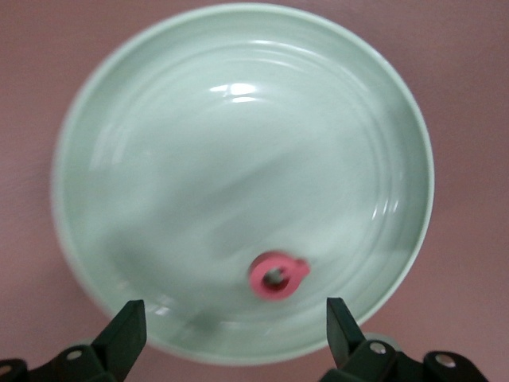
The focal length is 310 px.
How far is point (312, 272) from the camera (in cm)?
19.7
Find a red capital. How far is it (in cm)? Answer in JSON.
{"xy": [277, 275], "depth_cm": 19.5}
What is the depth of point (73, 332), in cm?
20.4
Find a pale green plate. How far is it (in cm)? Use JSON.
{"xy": [238, 158], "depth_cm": 17.5}
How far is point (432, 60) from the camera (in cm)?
16.8
